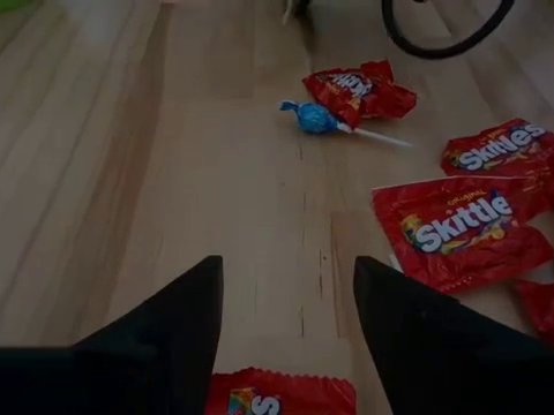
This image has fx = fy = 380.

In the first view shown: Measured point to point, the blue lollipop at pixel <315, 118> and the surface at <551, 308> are 16.4 cm apart.
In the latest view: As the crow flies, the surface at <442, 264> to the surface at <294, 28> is 25.8 cm.
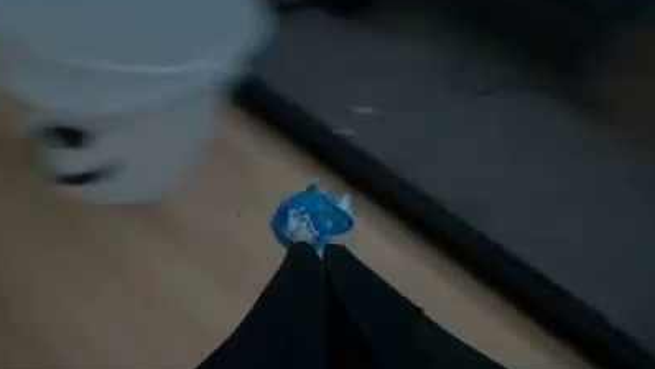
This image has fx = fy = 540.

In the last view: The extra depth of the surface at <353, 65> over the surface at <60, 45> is 177.2 cm.
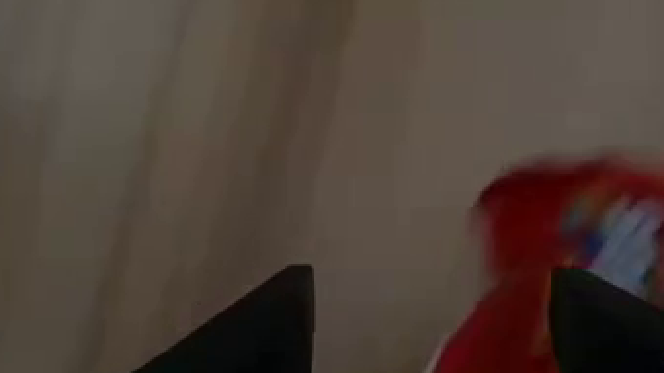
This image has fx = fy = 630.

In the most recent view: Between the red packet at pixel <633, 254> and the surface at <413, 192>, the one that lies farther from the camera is the surface at <413, 192>.
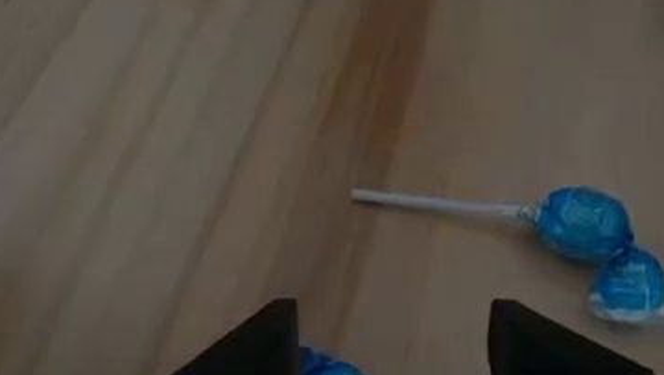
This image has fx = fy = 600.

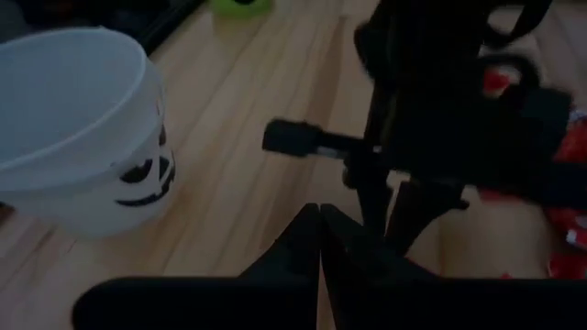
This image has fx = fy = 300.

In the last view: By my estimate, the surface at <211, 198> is 27.0 cm from the camera.
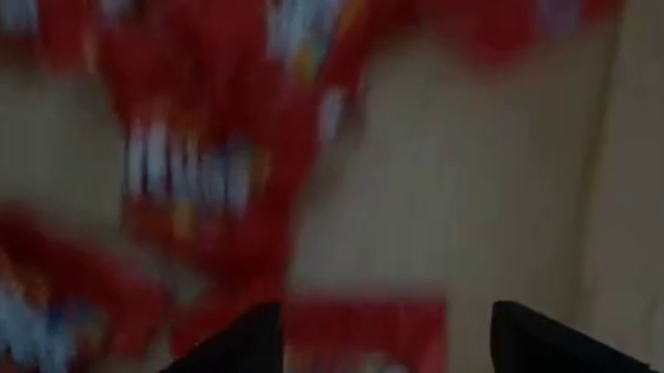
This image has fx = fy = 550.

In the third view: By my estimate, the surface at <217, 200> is 16.8 cm from the camera.
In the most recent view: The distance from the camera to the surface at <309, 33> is 17.1 cm.
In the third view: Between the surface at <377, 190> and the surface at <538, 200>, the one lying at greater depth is the surface at <377, 190>.
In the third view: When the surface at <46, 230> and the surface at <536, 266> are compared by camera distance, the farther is the surface at <46, 230>.
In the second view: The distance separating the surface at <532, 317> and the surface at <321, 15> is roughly 205.3 cm.
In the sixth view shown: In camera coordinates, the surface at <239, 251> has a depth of 15.5 cm.
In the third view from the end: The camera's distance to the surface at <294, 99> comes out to 21.4 cm.
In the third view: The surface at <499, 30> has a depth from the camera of 15.8 cm.
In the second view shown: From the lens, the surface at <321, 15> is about 225.4 cm away.
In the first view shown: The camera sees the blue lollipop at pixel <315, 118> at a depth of 24.9 cm.
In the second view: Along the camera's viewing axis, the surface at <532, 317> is 36.9 cm out.
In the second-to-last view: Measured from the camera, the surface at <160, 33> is 43.8 cm away.
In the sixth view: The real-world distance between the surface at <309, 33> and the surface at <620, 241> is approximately 11.3 cm.
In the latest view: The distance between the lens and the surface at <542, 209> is 16.8 cm.
